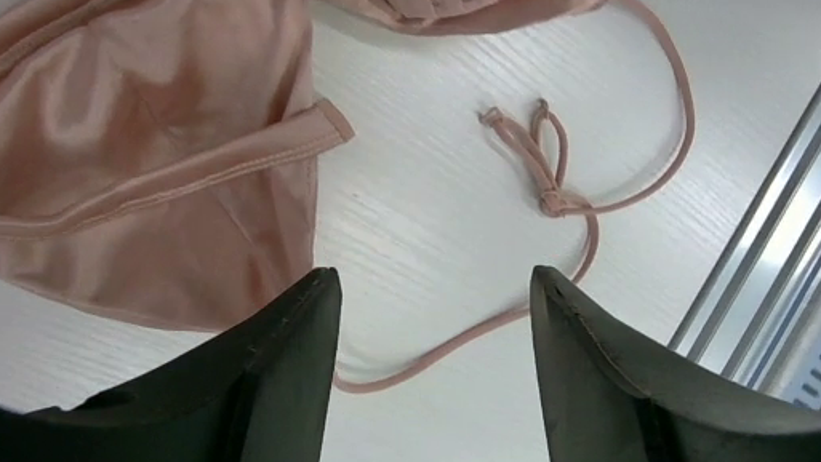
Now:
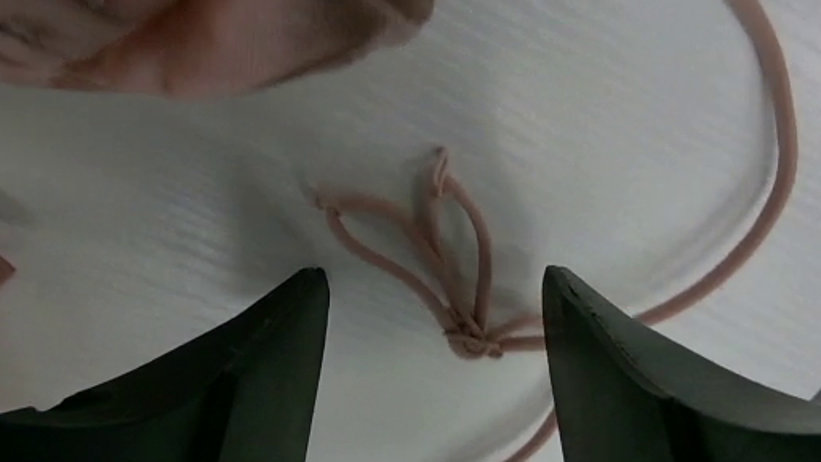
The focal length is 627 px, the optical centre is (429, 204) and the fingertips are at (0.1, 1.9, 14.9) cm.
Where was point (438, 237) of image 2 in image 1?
[541, 143]
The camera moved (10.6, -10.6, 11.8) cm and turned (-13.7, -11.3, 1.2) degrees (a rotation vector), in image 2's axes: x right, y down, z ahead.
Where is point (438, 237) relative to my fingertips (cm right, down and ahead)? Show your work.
In image 1: (541, 143)
Lens distortion: small
Without the rotation = (541, 143) rotated by (13.7, 11.3, -1.2) degrees = (683, -28)
Shift in y = -28 − 237 = -265 px
Pixels from centre = -28 − 204 = -232 px
Depth = (focal length × move down − pixels from centre × move ahead) ÷ shift = (627 × (-10.6) − (-232) × 11.8) ÷ (-265) = (-6646.2 − (-2737.6)) ÷ (-265) = -3908.6 ÷ (-265) = 14.7 cm
Right of the camera = (x − centre x) × depth ÷ focal length = (438 − 429) × 14.7 ÷ 627 = 0.2 cm
Down from the camera = (y − centre y) × depth ÷ focal length = (237 − 204) × 14.7 ÷ 627 = 0.8 cm
Offset = (right, down, depth) − fingertips = (0.2, 0.8, 14.7) − (0.1, 1.9, 14.9) = (0.1, -1.1, -0.2) cm
Between the fingers? maybe
